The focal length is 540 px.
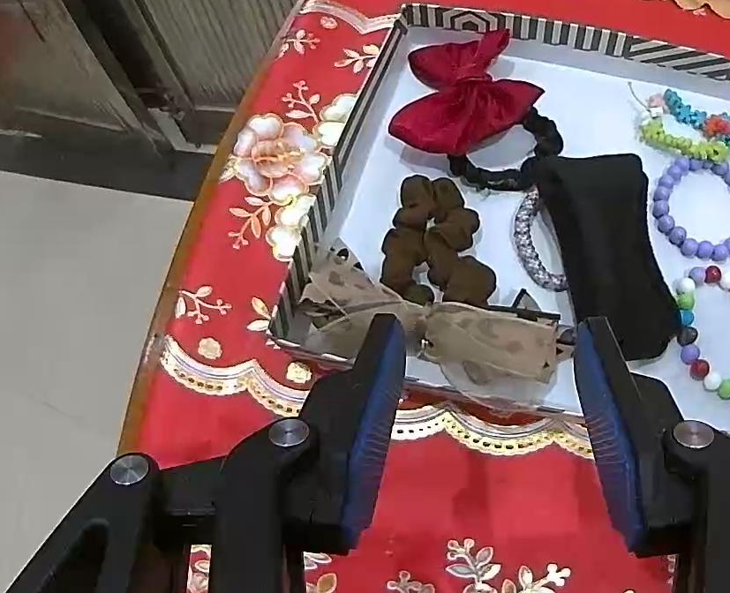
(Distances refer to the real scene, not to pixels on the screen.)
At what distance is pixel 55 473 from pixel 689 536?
4.786 ft

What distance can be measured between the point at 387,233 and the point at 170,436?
0.160 meters

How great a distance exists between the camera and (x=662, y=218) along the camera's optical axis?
0.257 m

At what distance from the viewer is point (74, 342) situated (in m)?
1.279

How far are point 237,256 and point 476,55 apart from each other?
181 millimetres

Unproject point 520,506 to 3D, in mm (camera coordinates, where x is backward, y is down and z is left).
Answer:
(-232, 100, -66)

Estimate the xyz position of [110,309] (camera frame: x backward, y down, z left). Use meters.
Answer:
(-1.290, 0.055, 0.655)

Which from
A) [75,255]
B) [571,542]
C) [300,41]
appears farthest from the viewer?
[75,255]

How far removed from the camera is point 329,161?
0.272 m

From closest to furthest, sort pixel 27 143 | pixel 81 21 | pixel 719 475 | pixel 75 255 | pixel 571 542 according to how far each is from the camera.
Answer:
pixel 719 475
pixel 571 542
pixel 81 21
pixel 75 255
pixel 27 143

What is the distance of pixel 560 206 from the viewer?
0.239 m

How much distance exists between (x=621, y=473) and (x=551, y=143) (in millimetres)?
238

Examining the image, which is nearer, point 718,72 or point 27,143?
point 718,72

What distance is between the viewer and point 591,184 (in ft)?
0.756

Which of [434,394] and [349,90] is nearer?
[434,394]

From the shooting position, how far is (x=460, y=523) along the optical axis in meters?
0.236

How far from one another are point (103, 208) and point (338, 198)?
1339 millimetres

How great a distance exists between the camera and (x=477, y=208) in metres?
0.286

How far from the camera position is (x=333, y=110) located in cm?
33.2

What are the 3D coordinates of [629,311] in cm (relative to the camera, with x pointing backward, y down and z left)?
(-22.1, 1.0, -11.6)

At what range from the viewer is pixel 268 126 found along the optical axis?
0.322m

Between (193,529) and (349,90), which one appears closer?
(193,529)

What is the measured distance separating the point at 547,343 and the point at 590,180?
0.080 meters
